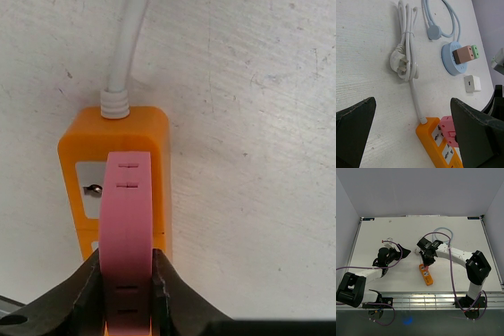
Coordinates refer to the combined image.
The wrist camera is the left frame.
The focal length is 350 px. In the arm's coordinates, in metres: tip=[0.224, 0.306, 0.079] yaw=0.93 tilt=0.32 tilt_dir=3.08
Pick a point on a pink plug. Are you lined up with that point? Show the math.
Pink plug: pixel (127, 209)
Going straight down, the gripper lands at: (130, 257)
Offset right in the picture ≈ 0.003 m
Offset up in the picture ≈ 0.037 m
Picture right, in the arm's axes = (cos(yaw), sin(yaw)) = (cos(0.93), sin(0.93)) = (0.598, 0.802)
Picture up, in the arm's axes = (-sin(yaw), cos(yaw)) = (-0.802, 0.598)
Move = offset right · picture right + offset up · picture up = 0.003 · (0.598, 0.802) + 0.037 · (-0.802, 0.598) = (-0.028, 0.025) m
Goal = tip + move = (0.224, 0.306) + (-0.028, 0.025) = (0.196, 0.331) m
Distance to move = √((-0.028)² + 0.025²) = 0.038 m
Lined up (within 0.02 m)? 0.038 ≥ 0.02, so no
